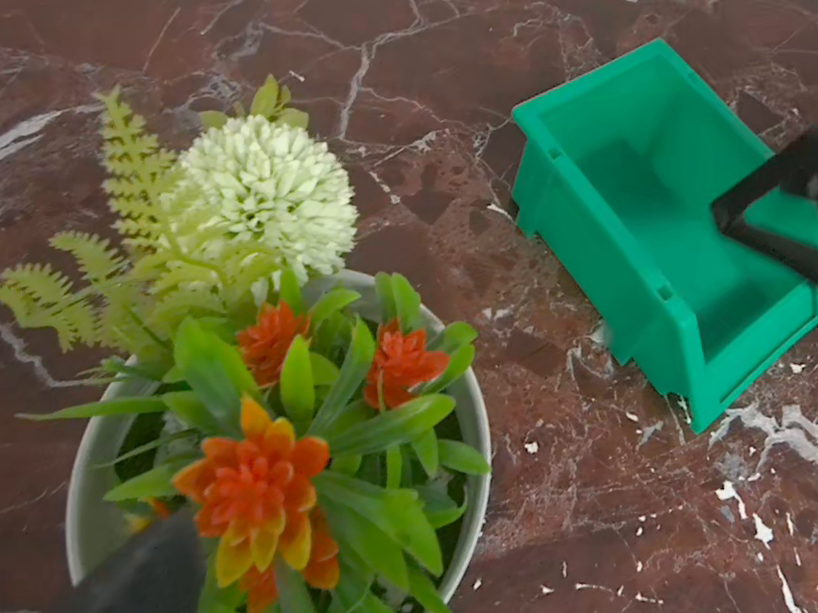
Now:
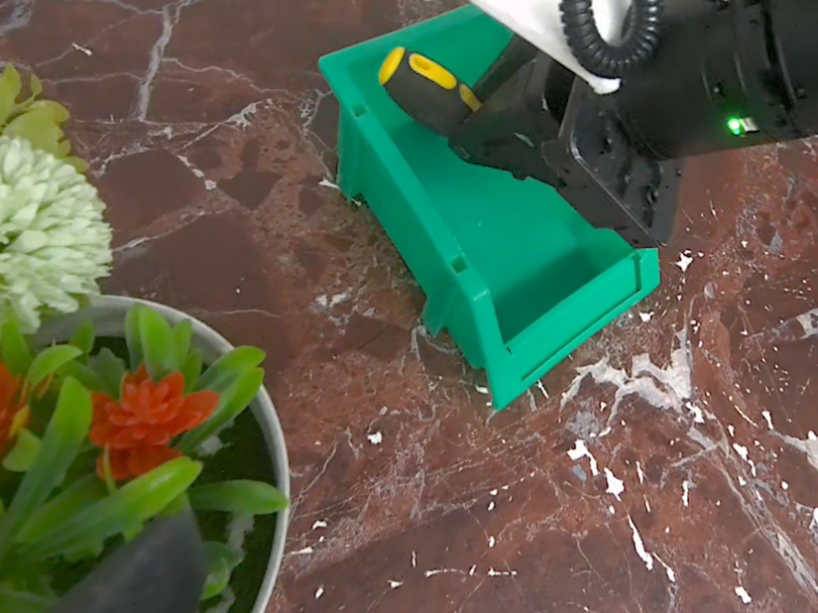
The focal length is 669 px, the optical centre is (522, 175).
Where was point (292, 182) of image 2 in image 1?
[464, 203]
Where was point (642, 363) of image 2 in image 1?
[793, 414]
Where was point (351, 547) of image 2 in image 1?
[507, 546]
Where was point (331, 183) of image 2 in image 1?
[499, 207]
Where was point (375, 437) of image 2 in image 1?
[531, 447]
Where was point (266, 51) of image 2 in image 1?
[445, 86]
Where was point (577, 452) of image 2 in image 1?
[725, 493]
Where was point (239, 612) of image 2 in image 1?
[448, 558]
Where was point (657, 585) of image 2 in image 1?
out of view
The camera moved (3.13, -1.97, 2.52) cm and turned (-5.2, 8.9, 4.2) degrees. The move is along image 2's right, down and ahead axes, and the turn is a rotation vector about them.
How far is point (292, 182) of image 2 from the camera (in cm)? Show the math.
In image 1: (464, 203)
Lens distortion: small
With the camera's turn undone = (464, 203) rotated by (5.2, -8.9, -4.2) degrees = (357, 150)
Parallax in x = 357 − 292 = 65 px
Pixels from centre = 357 − 522 = -165 px
Depth = (focal length × move right − pixels from centre × move ahead) / parallax = (669 × 3.13 − (-165) × 2.52) / 65 = (2093.97 − (-415.8)) / 65 = 2509.77 / 65 = 38.6 cm
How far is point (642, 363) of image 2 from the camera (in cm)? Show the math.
In image 1: (793, 414)
Lens distortion: small, but non-square pixels can throw off triangulation
Estimated depth ≈ 39.1 cm
